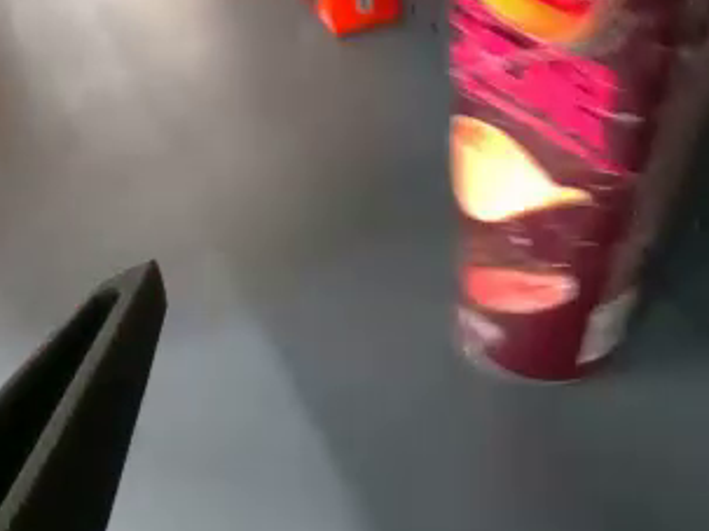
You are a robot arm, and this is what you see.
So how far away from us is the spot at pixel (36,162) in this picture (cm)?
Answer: It's roughly 39.4cm from the lens.
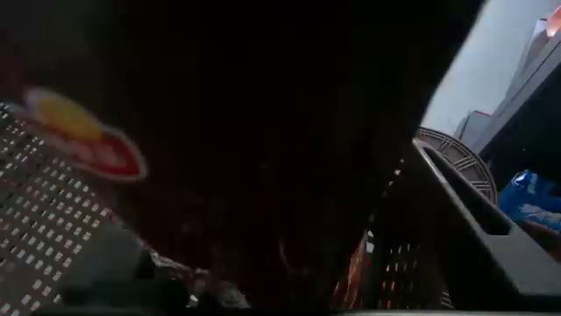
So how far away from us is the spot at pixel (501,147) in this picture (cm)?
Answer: It's roughly 52.2cm from the lens.
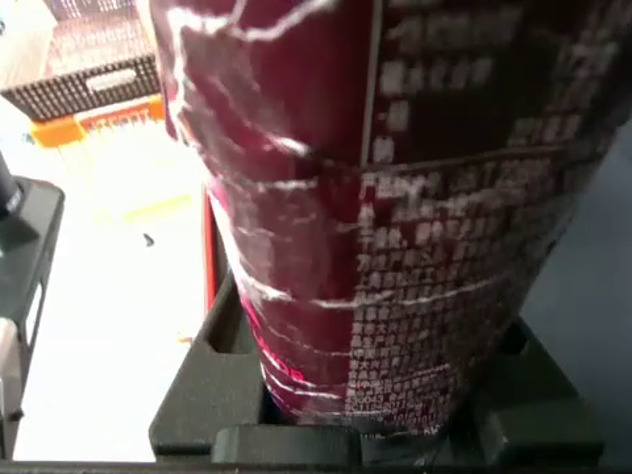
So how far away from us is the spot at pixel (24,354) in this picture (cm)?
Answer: It's roughly 37.4cm from the lens.
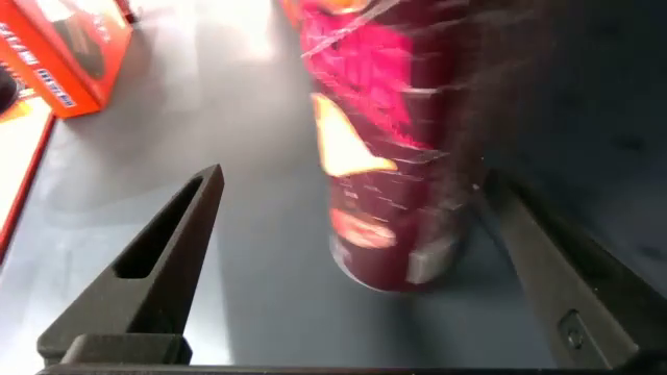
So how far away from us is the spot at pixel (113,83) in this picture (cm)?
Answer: It's roughly 34.3cm from the lens.
